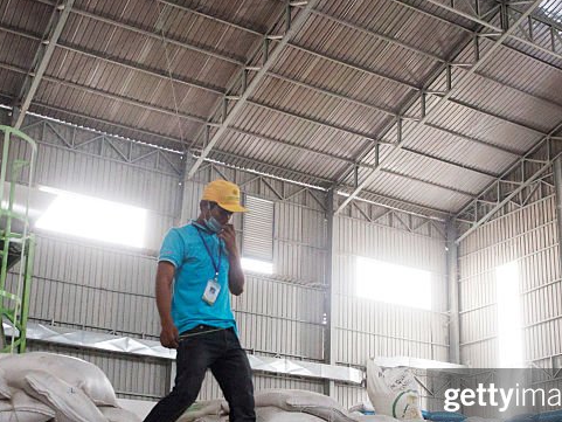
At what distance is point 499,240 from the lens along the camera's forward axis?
67.0 feet

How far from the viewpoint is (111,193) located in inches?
684

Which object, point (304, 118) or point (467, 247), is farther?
point (467, 247)

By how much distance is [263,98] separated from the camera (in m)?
17.3

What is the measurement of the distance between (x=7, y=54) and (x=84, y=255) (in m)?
4.26

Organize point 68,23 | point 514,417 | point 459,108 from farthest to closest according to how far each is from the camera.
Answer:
point 459,108
point 68,23
point 514,417

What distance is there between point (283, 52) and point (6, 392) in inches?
514

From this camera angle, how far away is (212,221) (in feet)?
15.3

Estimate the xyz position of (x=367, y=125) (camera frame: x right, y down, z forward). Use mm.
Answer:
(2045, -1982, 18505)

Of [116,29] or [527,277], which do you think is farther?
[527,277]

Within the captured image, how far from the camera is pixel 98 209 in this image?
56.5 feet

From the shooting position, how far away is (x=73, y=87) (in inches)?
656

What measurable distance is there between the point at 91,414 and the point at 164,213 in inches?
552

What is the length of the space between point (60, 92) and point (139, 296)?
180 inches

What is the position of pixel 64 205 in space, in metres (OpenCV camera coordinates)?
(-4.58, -0.10, 16.81)

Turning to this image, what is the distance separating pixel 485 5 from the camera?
636 inches

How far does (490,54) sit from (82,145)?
29.3 ft

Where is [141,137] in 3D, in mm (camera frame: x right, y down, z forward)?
(-3129, -1634, 17960)

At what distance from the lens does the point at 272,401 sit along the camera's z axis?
15.4ft

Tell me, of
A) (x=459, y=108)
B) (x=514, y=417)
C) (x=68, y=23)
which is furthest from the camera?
(x=459, y=108)

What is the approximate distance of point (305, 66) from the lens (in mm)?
16709

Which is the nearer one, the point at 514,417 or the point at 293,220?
the point at 514,417

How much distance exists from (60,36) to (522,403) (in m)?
10.9
